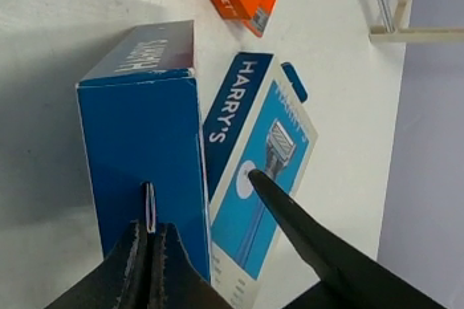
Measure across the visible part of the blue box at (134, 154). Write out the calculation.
Physical span ≈ 3.2 cm
Edge pixels: (88, 159), (202, 149)
Span in the image = √((202 - 88)² + (159 - 149)²) = 114 px
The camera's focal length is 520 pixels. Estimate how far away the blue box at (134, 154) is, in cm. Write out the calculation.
Distance = focal length × physical span / span in the image = 520 × 3.2 / 114 = 14.6 cm
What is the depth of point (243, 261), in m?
0.393
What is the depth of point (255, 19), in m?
0.390
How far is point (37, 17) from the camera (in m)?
0.262
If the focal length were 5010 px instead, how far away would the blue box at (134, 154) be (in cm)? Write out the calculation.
Distance = focal length × physical span / span in the image = 5010 × 3.2 / 114 = 140.6 cm
